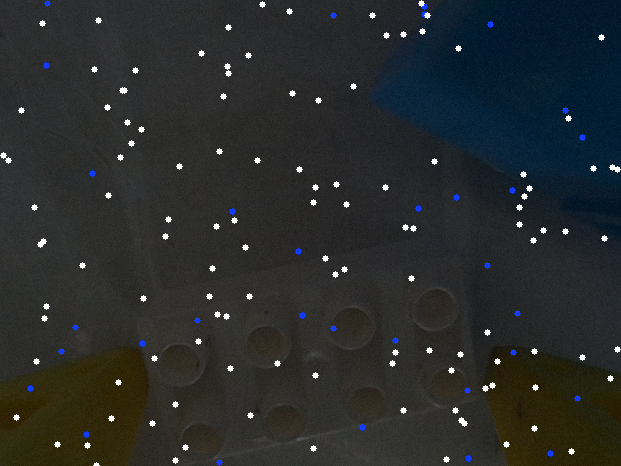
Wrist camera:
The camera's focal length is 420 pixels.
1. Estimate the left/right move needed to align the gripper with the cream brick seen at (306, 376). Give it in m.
Left by 0.002 m.
